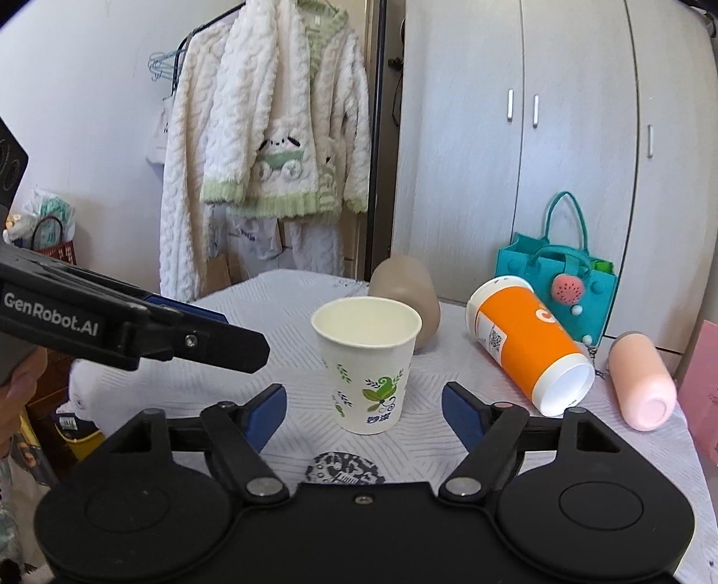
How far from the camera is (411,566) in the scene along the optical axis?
0.035 m

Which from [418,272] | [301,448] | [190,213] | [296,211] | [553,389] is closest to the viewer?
[301,448]

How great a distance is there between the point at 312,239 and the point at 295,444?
36.39 inches

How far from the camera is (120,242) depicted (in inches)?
44.87

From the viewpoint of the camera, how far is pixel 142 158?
3.692ft

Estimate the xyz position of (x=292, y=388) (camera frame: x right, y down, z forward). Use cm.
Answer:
(-5.5, 7.9, 26.4)

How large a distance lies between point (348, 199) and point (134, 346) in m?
0.911

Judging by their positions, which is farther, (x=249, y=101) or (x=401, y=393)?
(x=249, y=101)

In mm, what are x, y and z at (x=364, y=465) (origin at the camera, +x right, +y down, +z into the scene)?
(3, 110, 193)

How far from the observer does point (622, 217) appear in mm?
702

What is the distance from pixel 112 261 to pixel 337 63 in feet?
3.722

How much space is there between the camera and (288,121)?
69.4 centimetres

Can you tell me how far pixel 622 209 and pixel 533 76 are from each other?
43.9cm

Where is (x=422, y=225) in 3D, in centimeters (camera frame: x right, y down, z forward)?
(18.7, -19.7, 96.6)

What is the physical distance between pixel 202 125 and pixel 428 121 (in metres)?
0.648

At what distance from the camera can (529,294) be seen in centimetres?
30.4

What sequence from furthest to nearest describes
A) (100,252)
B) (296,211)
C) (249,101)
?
(100,252)
(296,211)
(249,101)

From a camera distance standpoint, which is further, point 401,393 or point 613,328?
point 613,328

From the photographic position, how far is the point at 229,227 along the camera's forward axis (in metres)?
1.428

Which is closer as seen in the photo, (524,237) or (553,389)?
(553,389)

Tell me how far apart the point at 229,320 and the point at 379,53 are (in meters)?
0.682

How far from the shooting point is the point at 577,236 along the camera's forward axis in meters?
0.770

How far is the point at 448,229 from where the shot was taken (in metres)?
0.937
